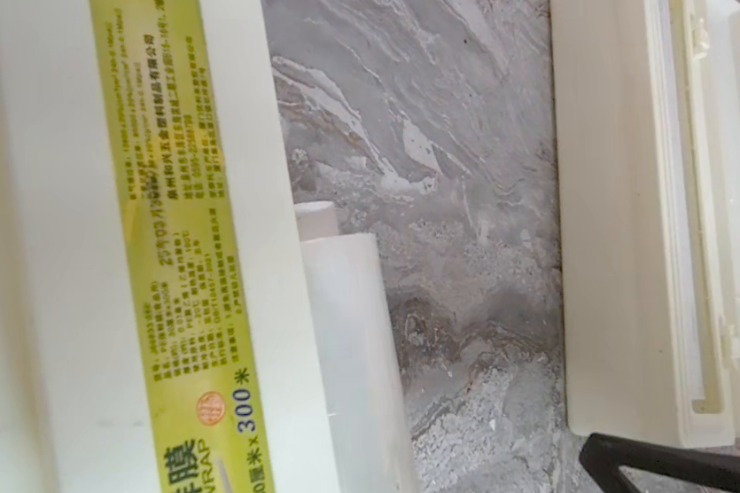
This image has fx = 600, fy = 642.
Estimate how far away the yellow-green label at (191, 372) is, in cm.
15.3
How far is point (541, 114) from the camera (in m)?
0.432
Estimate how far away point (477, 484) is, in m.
0.337
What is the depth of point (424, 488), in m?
0.311
